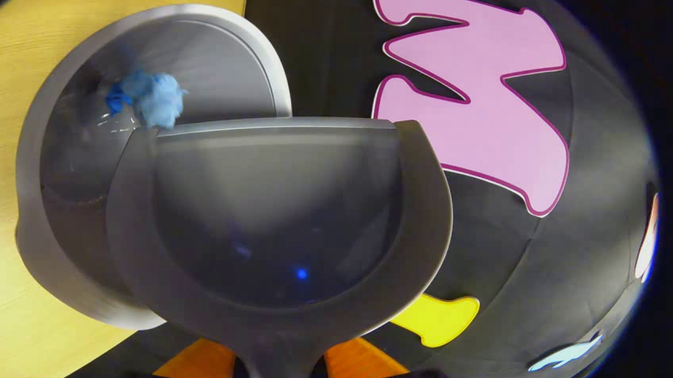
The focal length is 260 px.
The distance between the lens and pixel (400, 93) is 35.0 centimetres.
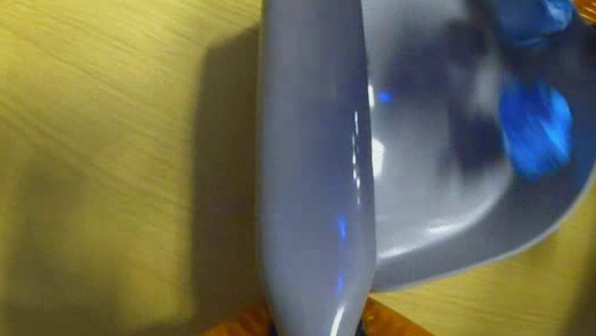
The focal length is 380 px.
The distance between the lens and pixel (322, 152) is 10.5 centimetres.
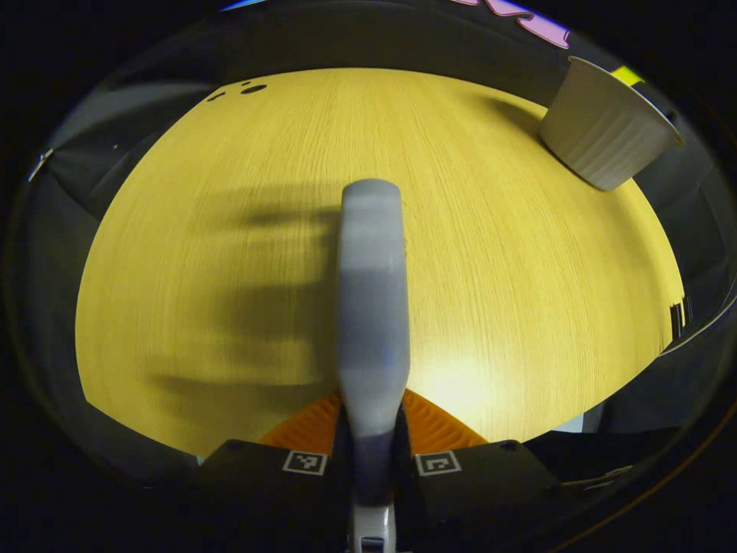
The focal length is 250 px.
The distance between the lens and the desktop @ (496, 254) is 17.5 centimetres.
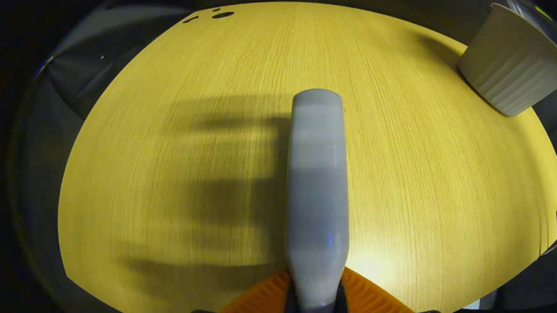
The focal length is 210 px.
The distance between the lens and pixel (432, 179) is 15.2 centimetres.
